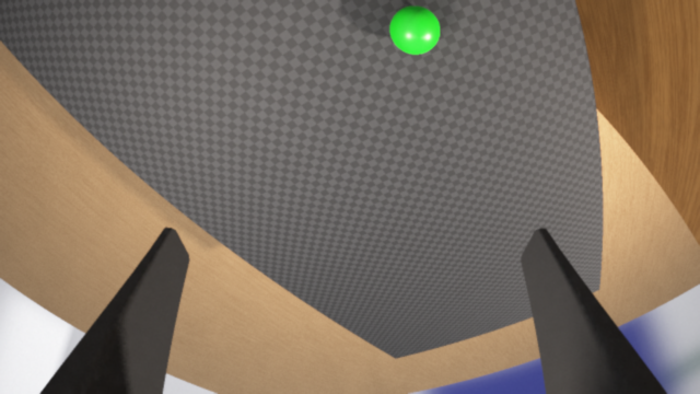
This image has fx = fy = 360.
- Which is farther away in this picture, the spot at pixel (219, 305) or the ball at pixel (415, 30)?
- The spot at pixel (219, 305), I'd say.
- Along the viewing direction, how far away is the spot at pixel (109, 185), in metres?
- 1.585 m from the camera.
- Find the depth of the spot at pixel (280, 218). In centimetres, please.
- Roughly 52.3 cm from the viewpoint.
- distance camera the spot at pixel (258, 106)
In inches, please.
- That's 15.3 in.
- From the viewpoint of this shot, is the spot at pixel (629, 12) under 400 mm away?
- Nope.
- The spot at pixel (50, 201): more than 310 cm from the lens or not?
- Nope.
